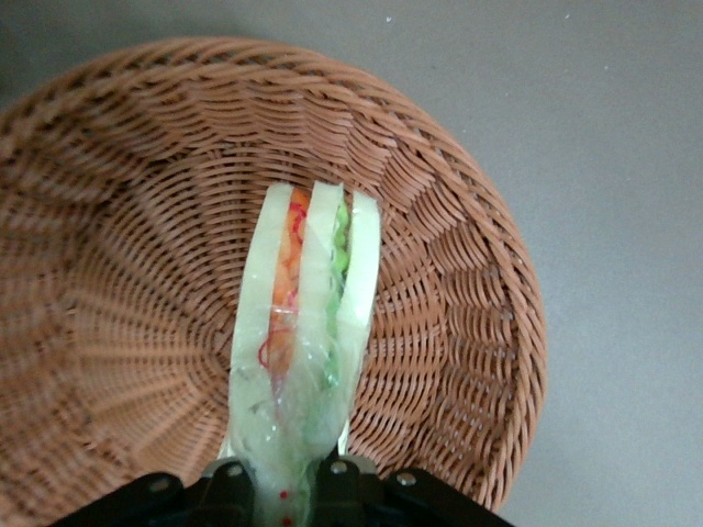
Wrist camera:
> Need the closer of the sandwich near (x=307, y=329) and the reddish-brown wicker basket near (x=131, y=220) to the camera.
Going with the sandwich.
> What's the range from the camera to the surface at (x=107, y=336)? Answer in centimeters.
About 22.6 cm from the camera.
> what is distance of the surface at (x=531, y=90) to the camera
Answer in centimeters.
22.6 cm.
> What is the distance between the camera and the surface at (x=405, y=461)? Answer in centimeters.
24.1 cm.
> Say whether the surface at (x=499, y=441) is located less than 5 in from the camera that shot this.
no
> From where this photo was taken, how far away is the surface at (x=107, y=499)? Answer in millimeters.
99 mm.
